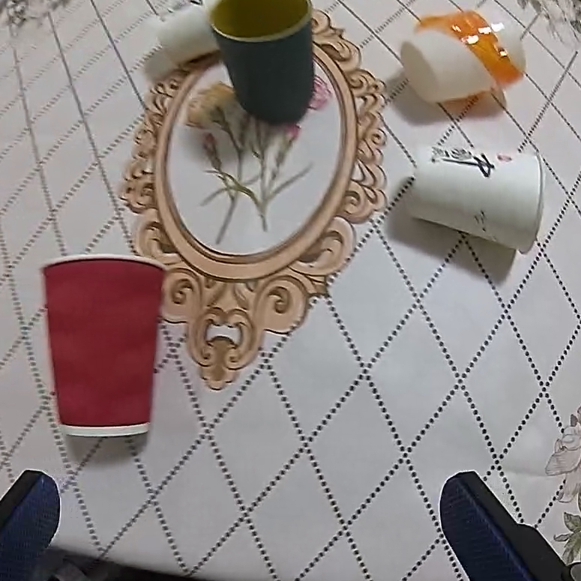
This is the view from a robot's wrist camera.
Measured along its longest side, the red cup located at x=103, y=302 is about 11.2 centimetres.
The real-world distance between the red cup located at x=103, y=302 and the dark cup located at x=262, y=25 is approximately 23.7 centimetres.
